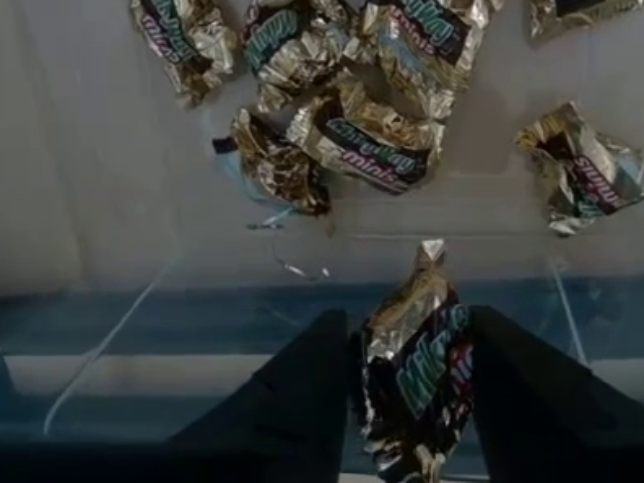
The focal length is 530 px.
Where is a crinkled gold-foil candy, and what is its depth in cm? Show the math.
Pixel: (176, 13)
Endpoints: (150, 45), (221, 15)
Apparent size = √((221 - 150)² + (45 - 15)²) = 77 px
True size ≈ 2.5 cm
Distance = focal length · true size / apparent size = 530 · 2.5 / 77 = 17.2 cm
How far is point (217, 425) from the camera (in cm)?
6.1
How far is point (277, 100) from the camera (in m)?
0.178
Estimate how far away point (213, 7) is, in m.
0.171
